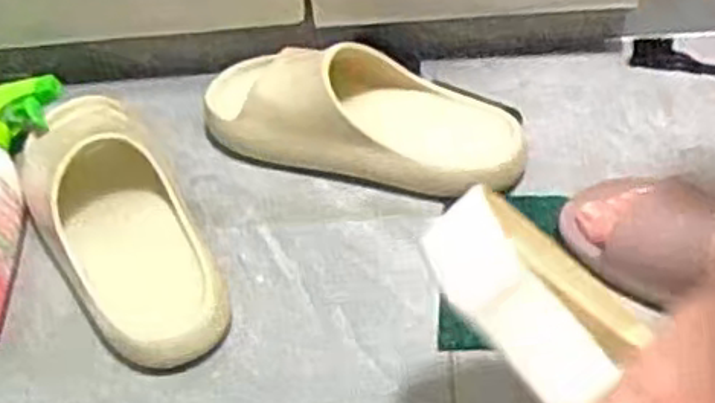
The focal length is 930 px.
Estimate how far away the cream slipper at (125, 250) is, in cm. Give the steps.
Opposite edges: (51, 108), (195, 364)
Real size across the view ≈ 21.8 cm
Size in the image = √((195 − 51)² + (364 − 108)²) = 294 px
Distance from the camera = focal length × real size ÷ size in the image = 930 × 21.8 ÷ 294 = 69.0 cm
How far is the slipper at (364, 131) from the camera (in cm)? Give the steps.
Opposite edges: (206, 88), (527, 156)
Real size across the view ≈ 26.7 cm
Size in the image = √((527 − 206)² + (156 − 88)²) = 328 px
Distance from the camera = focal length × real size ÷ size in the image = 930 × 26.7 ÷ 328 = 75.7 cm
